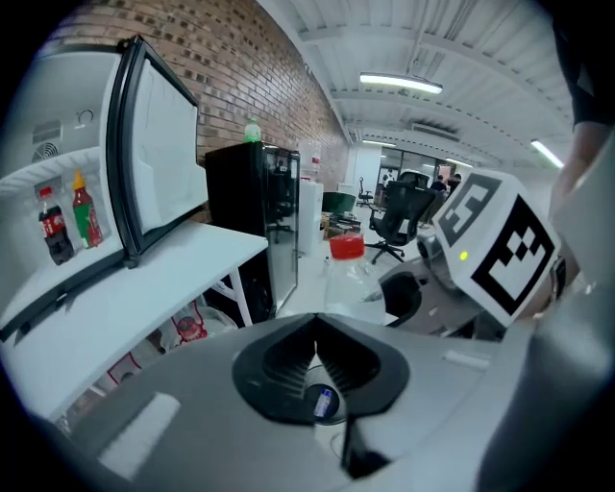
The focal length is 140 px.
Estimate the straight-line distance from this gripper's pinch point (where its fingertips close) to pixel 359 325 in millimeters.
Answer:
36

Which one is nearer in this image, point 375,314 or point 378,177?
point 375,314

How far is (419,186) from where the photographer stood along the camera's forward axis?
1122 millimetres

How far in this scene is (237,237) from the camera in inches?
14.63

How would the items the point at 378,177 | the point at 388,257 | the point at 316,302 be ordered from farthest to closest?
the point at 378,177 > the point at 388,257 > the point at 316,302

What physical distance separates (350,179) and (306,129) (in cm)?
410.7

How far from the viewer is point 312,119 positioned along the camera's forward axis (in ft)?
5.571

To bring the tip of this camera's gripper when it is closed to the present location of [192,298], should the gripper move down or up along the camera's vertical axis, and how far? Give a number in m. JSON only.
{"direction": "down", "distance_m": 0.032}

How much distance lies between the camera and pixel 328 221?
2106mm

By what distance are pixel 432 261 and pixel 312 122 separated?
2.396 meters

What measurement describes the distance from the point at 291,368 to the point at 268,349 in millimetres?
34

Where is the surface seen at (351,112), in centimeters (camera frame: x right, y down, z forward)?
(107.2, -354.5, 305.3)

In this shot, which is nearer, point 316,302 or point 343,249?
point 343,249

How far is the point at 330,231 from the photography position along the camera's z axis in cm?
215.5

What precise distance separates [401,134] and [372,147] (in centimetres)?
116.3

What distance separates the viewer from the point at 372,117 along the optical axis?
121.09 inches

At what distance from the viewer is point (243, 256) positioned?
296 millimetres

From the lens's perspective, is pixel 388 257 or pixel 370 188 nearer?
pixel 388 257

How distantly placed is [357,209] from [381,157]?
2414 mm

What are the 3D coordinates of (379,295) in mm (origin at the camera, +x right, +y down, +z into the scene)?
(62, 47, 123)

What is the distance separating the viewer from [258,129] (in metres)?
0.698

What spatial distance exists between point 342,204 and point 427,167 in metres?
4.747

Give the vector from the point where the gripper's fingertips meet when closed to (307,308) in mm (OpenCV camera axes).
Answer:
(-33, 439, 941)

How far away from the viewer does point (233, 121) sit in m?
0.694

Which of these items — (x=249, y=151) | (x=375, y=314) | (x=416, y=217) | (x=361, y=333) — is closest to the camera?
(x=361, y=333)

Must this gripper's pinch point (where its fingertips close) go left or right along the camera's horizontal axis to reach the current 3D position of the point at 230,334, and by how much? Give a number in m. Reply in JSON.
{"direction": "left", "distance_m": 0.055}

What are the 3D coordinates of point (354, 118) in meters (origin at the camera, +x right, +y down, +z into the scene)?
(1.239, -3.653, 3.356)
